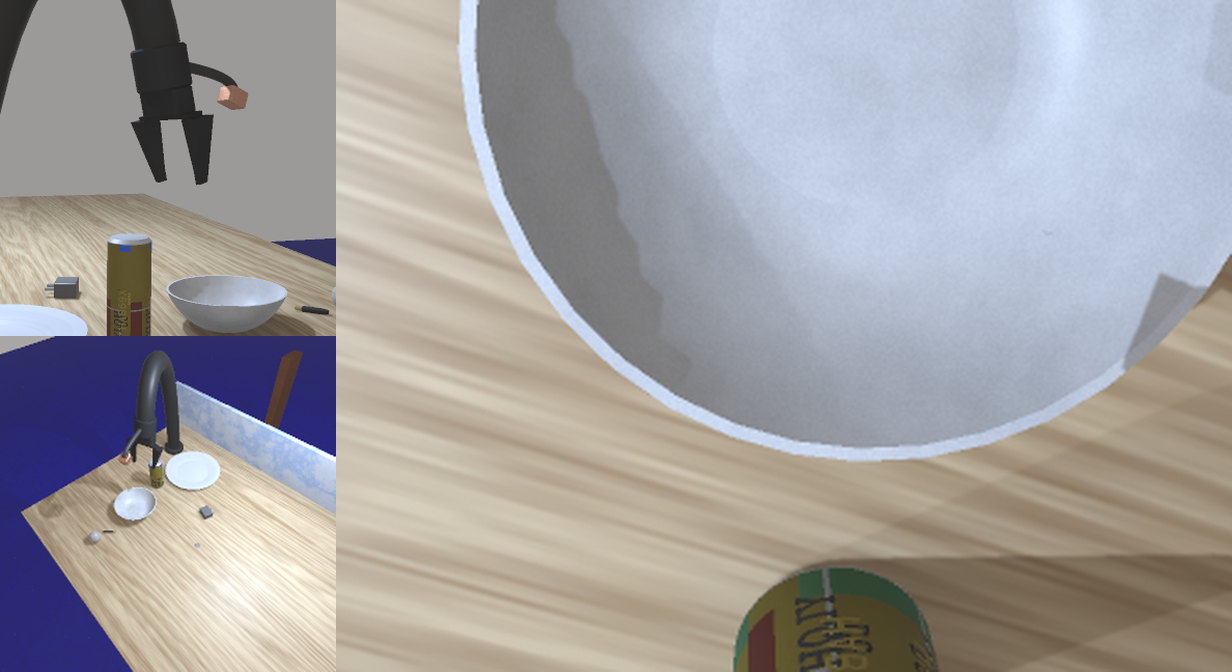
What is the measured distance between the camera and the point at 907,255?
0.294 metres

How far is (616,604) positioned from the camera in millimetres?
329

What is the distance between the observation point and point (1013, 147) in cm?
28.9

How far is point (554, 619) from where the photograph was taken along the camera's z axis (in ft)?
1.081

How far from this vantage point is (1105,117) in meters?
0.279

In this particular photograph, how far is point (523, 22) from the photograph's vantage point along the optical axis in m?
0.250
